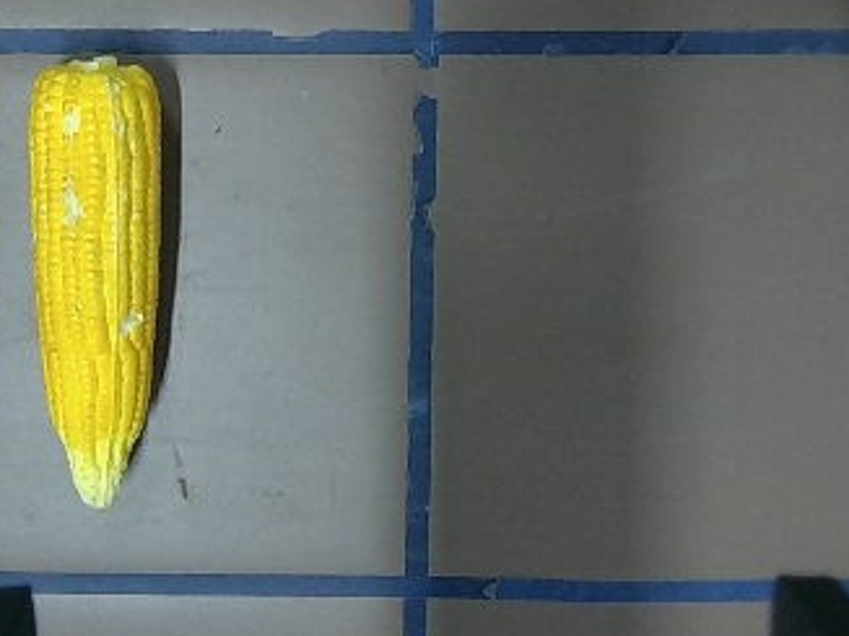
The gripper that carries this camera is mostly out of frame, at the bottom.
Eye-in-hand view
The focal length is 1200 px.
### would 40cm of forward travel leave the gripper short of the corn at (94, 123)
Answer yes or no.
No.

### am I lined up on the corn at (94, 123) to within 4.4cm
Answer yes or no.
No.

